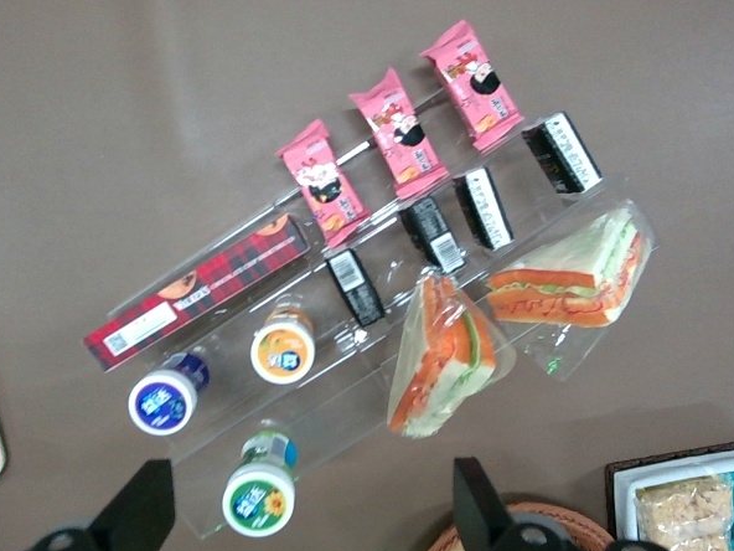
Is the gripper to the right or left of the red tartan cookie box @ (265, 251) in the image? right
In the photo, is the red tartan cookie box @ (265, 251) right or left of the sandwich @ (574, 279)? left
Would advancing the gripper 0.53 meters along its pointing direction leave the fingertips short of the point level with the red tartan cookie box @ (265, 251)? Reply YES or NO. NO.
